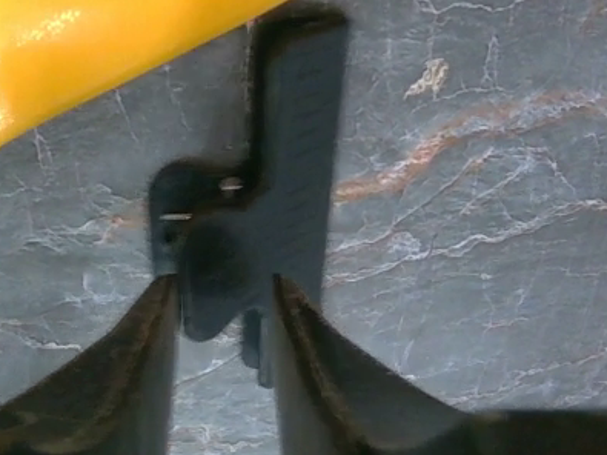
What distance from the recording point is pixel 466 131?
0.166m

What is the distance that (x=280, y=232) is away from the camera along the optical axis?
156 mm

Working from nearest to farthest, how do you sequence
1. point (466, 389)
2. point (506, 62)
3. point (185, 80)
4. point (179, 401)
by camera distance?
point (185, 80)
point (506, 62)
point (179, 401)
point (466, 389)

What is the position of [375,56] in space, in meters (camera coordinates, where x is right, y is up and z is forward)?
(0.015, 0.037, 0.146)

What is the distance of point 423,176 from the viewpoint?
0.557 ft

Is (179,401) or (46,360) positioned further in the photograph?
(179,401)

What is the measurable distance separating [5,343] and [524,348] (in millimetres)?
161

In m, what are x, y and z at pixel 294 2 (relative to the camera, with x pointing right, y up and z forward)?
(-0.002, 0.045, 0.132)

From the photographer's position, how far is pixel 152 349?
0.102 meters

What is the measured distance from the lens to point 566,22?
0.513ft

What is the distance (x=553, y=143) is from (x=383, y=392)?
11.5 centimetres

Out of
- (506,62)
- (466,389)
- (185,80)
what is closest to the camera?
(185,80)

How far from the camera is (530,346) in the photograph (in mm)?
227

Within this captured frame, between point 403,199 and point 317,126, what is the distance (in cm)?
3.9

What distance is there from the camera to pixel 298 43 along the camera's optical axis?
131 mm

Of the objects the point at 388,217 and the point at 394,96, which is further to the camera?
the point at 388,217

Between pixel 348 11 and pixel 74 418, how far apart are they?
0.100 meters

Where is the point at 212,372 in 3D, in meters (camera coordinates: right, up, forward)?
(-0.026, -0.042, 0.190)

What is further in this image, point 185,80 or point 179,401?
point 179,401

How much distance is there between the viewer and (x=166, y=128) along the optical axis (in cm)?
14.1

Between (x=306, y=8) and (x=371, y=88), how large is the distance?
0.025 m

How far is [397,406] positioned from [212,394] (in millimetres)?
125

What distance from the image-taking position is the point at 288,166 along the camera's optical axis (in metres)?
0.146
